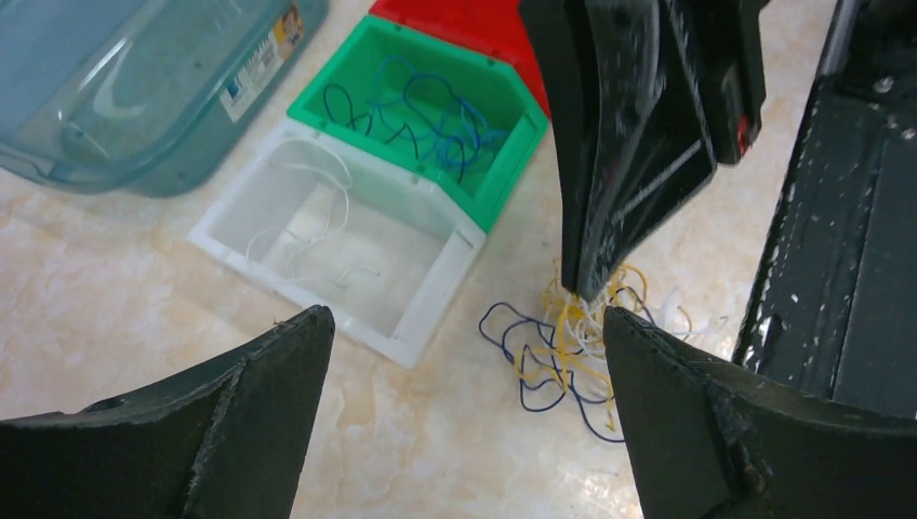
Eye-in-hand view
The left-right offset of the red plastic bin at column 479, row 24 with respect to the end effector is 0.013 metres to the right.
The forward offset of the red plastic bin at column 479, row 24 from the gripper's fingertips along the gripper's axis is 0.418 metres.
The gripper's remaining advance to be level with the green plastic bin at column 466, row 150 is 0.270 metres.
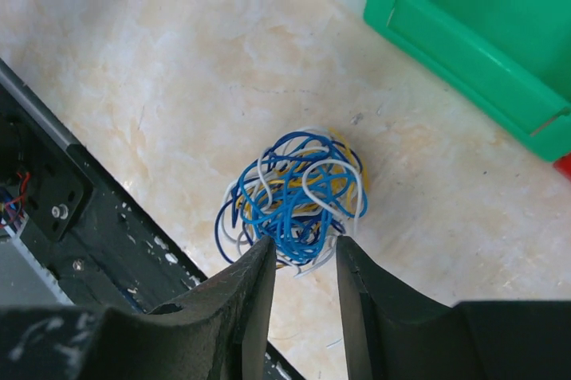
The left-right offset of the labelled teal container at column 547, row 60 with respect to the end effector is 0.126 metres to the right.
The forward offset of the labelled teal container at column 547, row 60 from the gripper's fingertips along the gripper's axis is 0.089 metres.
